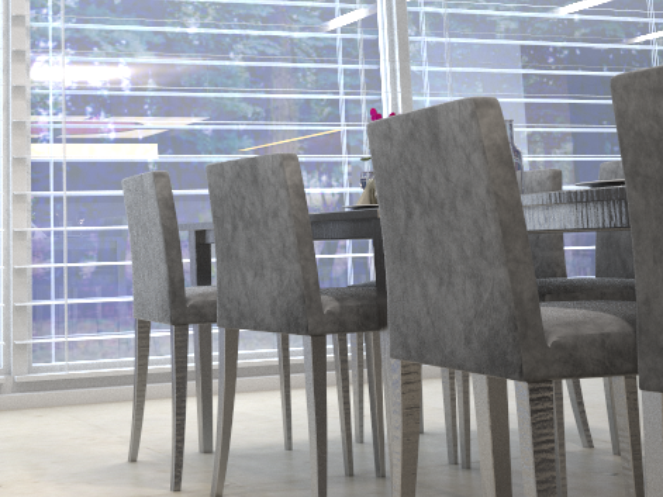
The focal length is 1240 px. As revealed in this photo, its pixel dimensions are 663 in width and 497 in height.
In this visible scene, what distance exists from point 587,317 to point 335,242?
369 cm

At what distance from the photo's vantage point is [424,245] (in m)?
1.93

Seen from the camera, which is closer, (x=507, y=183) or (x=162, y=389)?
(x=507, y=183)

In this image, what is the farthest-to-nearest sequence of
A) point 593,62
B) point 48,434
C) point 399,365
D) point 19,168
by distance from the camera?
point 593,62, point 19,168, point 48,434, point 399,365

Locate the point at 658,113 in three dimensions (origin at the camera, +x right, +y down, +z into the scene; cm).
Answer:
(38, -16, 150)

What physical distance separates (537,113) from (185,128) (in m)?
1.77

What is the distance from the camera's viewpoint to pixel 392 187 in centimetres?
200

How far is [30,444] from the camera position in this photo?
12.5 feet

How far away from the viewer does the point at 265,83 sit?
532 cm

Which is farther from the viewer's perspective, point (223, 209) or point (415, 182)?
point (223, 209)

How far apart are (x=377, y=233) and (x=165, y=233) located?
681 mm

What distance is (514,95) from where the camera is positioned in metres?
5.90

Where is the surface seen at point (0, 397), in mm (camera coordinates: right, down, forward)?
(-1216, 550, 4632)

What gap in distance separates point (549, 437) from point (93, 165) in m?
3.52

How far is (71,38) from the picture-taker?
16.2 feet

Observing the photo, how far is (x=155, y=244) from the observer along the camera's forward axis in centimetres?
317

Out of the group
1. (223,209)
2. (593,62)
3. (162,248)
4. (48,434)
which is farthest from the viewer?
(593,62)

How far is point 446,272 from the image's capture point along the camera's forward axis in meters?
1.87

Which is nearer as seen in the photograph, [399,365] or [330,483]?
[399,365]

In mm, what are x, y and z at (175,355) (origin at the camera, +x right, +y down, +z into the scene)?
(-380, 258, 3085)

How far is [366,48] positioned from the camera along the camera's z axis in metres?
5.55

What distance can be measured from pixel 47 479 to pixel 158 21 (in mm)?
2406

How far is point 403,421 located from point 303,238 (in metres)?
0.66
